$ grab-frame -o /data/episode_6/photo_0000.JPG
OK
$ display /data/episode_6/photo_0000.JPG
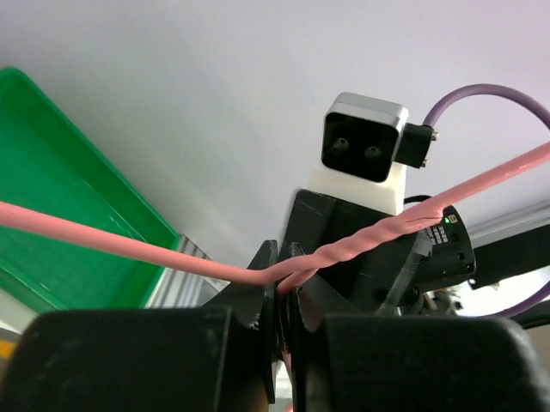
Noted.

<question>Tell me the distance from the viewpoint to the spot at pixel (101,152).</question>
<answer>Looks like 61.7 centimetres.</answer>
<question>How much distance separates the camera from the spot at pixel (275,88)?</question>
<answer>That's 52.7 centimetres.</answer>
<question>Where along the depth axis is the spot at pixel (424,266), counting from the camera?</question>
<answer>It's roughly 25.3 centimetres from the lens.</answer>
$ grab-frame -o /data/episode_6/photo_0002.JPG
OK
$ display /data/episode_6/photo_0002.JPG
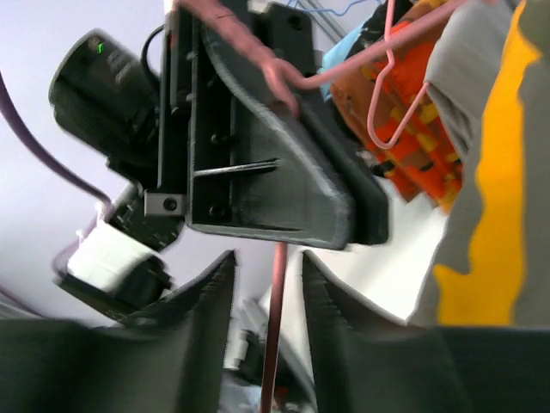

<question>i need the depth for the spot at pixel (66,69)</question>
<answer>Depth: 18.8 centimetres.</answer>
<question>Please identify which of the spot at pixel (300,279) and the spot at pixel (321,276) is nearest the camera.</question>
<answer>Going with the spot at pixel (321,276).</answer>
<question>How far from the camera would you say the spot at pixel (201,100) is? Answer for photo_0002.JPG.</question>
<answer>Around 13.6 centimetres.</answer>
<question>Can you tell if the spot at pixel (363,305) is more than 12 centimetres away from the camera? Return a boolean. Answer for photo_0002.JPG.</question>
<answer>False</answer>
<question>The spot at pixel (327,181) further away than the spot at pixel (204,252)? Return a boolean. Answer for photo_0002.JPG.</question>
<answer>False</answer>
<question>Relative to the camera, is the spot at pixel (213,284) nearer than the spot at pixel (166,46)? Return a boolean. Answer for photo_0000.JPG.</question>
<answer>False</answer>
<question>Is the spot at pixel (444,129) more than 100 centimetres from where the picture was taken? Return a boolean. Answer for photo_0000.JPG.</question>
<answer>False</answer>
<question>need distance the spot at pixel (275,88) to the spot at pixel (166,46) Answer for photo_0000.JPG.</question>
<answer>My estimate is 17.3 centimetres.</answer>
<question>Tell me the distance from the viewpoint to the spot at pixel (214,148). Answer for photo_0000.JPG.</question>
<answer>The depth is 60.0 centimetres.</answer>
